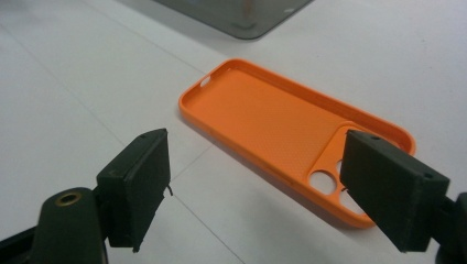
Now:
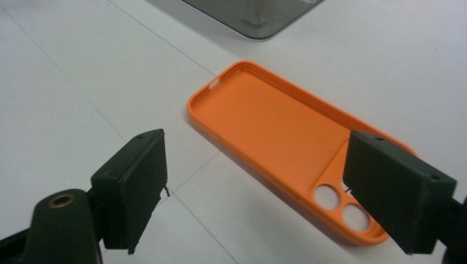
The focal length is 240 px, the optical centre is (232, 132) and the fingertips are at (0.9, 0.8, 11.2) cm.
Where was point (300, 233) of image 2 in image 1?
[297, 220]
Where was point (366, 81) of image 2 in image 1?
[356, 72]
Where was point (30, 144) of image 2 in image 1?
[26, 147]
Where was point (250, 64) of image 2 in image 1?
[240, 62]
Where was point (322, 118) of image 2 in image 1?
[314, 107]
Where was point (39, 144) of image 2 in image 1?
[35, 146]
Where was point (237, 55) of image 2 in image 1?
[227, 54]
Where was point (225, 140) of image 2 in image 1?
[218, 133]
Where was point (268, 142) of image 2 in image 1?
[260, 133]
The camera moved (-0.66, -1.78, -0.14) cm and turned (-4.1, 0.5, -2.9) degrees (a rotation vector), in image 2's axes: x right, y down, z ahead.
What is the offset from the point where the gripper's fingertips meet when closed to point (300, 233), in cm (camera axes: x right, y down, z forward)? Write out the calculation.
In image 1: (297, 220)
Lens distortion: small
Corrected for the turn = (297, 220) rotated by (4.1, -0.5, 2.9) degrees = (289, 204)
Shift in y = 204 − 233 = -29 px
Pixels from centre = 204 − 132 = 72 px
Depth = (focal length × move down − pixels from centre × move ahead) / shift = (240 × (-1.78) − 72 × (-0.14)) / (-29) = (-427.2 − (-10.08)) / (-29) = -417.12 / (-29) = 14.4 cm
Right of the camera = (x − centre x) × depth / focal length = (300 − 232) × 14.4 / 240 = 4.1 cm
Down from the camera = (y − centre y) × depth / focal length = (233 − 132) × 14.4 / 240 = 6.1 cm
Offset = (right, down, depth) − fingertips = (4.1, 6.1, 14.4) − (0.9, 0.8, 11.2) = (3.2, 5.3, 3.2) cm
Would closing now pinch that exact spot? no
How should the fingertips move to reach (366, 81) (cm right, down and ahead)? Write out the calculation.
In image 1: (356, 72)
Lens distortion: small
Corrected for the turn = (356, 72) rotated by (4.1, -0.5, 2.9) degrees = (359, 60)
Shift in y = 60 − 81 = -21 px
Pixels from centre = 60 − 132 = -72 px
Depth = (focal length × move down − pixels from centre × move ahead) / shift = (240 × (-1.78) − (-72) × (-0.14)) / (-21) = (-427.2 − 10.08) / (-21) = -437.28 / (-21) = 20.8 cm
Right of the camera = (x − centre x) × depth / focal length = (366 − 232) × 20.8 / 240 = 11.6 cm
Down from the camera = (y − centre y) × depth / focal length = (81 − 132) × 20.8 / 240 = -4.4 cm
Offset = (right, down, depth) − fingertips = (11.6, -4.4, 20.8) − (0.9, 0.8, 11.2) = (10.7, -5.2, 9.6) cm
Would closing now pinch that exact spot? no
